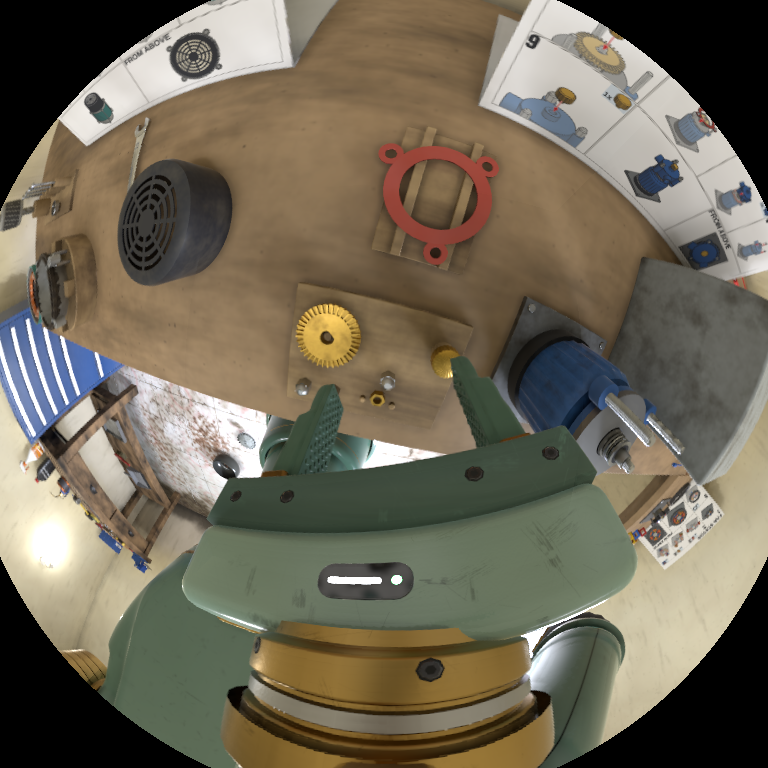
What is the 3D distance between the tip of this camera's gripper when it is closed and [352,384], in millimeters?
101

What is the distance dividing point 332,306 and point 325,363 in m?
0.053

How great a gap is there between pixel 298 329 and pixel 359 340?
0.177 feet

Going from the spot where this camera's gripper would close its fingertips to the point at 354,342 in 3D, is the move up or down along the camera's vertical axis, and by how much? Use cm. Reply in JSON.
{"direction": "up", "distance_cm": 3.5}

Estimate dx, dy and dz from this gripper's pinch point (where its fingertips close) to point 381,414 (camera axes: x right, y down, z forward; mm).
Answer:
(-9, 31, 110)

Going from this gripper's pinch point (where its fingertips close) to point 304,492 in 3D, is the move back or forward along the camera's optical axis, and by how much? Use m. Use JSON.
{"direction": "back", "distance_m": 0.089}

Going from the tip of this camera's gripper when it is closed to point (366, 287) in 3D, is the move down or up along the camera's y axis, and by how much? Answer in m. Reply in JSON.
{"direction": "up", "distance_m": 0.084}

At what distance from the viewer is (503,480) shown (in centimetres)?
5.1

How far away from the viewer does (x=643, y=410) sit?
0.123m

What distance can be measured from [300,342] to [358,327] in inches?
2.12

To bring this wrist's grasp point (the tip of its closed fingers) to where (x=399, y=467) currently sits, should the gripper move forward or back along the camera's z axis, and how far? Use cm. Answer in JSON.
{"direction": "back", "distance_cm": 8.8}

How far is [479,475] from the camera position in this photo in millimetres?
54

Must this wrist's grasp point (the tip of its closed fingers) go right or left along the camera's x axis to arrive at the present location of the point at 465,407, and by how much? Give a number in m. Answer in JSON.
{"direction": "right", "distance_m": 0.033}

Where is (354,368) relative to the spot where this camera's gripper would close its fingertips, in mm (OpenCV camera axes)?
(-34, -15, 85)

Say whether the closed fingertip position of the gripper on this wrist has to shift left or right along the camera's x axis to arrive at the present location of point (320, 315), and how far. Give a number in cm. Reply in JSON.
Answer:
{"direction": "left", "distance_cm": 5.8}

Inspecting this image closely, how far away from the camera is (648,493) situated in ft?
1.763

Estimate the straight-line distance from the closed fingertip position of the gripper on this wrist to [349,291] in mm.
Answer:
104

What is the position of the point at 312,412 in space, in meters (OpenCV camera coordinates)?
(-0.037, 0.015, 0.126)

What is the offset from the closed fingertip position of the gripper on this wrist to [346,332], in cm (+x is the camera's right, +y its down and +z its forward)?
(-3.7, -4.3, 5.0)

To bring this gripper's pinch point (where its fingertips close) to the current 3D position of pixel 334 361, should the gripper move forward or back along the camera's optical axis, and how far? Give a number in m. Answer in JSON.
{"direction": "forward", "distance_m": 0.067}
